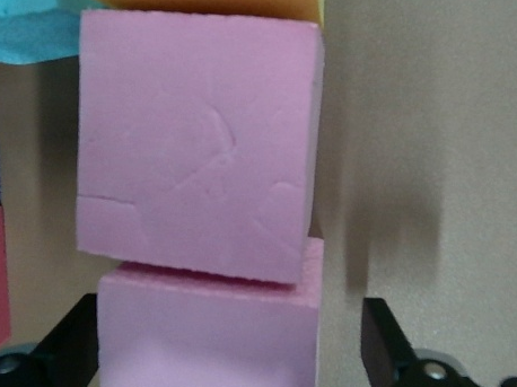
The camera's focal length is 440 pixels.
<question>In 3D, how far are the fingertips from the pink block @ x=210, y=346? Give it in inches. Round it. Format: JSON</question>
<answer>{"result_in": 2}</answer>
